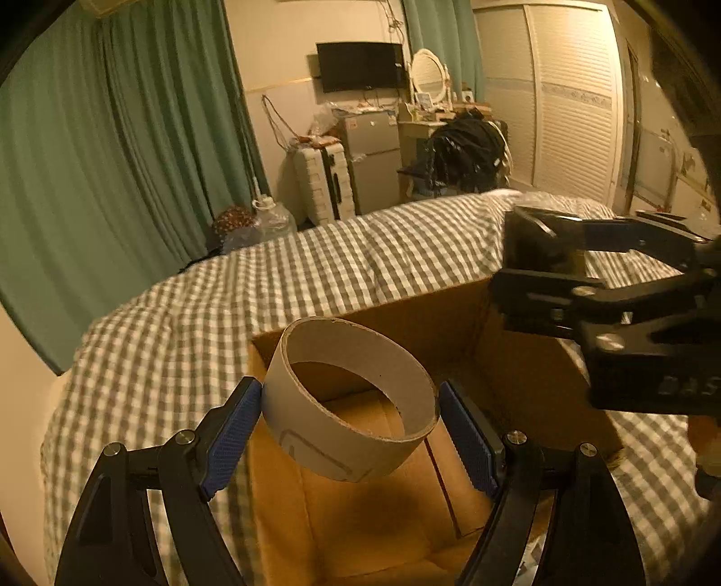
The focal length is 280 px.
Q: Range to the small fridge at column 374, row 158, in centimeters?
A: Close to 168.7 centimeters.
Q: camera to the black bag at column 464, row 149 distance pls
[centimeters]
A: I'd say 108.1 centimeters.
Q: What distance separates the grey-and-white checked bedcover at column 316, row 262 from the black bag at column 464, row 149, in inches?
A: It comes to 44.8 inches.
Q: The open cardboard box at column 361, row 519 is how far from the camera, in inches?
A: Roughly 7.0 inches.
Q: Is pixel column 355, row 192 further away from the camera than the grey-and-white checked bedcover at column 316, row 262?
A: yep
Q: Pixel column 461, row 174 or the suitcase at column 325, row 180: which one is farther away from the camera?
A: The suitcase at column 325, row 180, I'd say.
